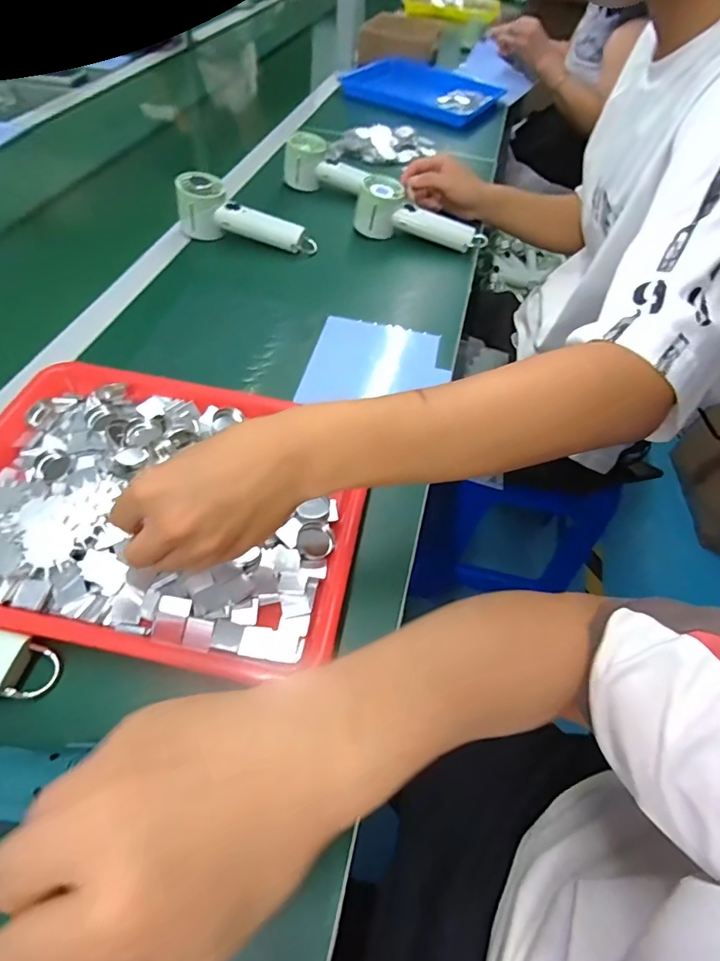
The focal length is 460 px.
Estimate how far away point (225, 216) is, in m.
0.613
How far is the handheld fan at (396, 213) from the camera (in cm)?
67.7
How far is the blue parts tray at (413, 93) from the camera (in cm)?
106.8
